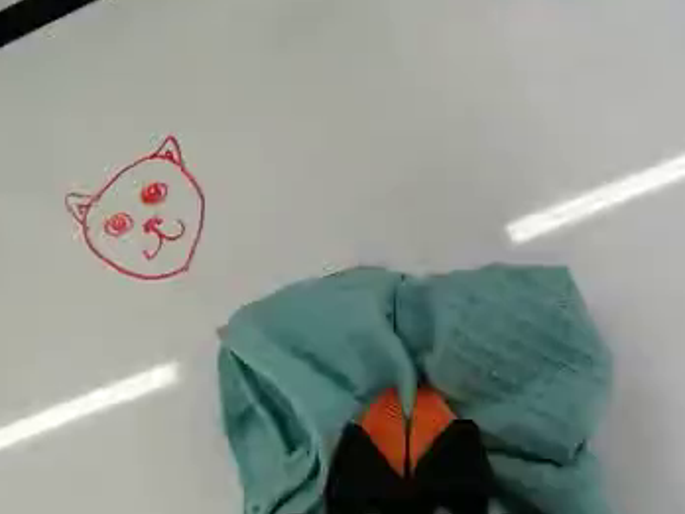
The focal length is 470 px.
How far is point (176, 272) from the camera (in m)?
0.260
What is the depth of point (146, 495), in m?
0.229
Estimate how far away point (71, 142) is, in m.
0.294
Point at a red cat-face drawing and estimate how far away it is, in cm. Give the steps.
Position in the image: (144, 209)
Edge pixels: (92, 253), (199, 189)
Size in the image = √((199 − 92)² + (253 − 189)²) = 125 px
Physical size ≈ 7.2 cm
Depth = focal length × physical size ÷ size in the image = 470 × 7.2 ÷ 125 = 27.1 cm
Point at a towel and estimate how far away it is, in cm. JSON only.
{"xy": [516, 353], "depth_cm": 17.3}
